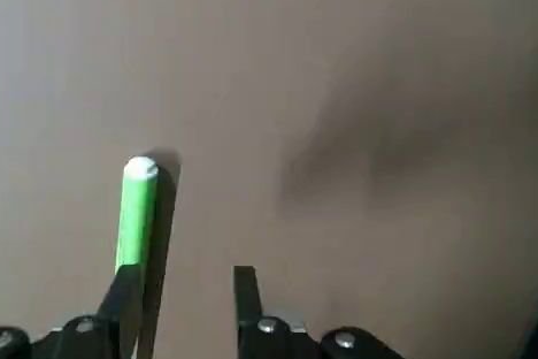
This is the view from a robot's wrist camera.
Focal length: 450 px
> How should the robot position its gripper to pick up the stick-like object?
Shift the gripper left so the object sits between its two fingers, then close them gently around its sides.
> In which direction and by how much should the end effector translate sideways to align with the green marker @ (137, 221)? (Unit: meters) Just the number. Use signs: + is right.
-0.027
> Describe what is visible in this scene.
A bright green stick-like object with a whitish end, possibly a marker, is on the left against a plain brownish surface. Two black gripper fingers with metal screws reach in from the bottom edge, and the left one partly covers the object. Soft shadows fall across the surface, including a large blurry one on the right.
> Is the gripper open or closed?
Open
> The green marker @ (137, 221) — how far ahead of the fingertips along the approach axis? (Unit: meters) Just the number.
0.052
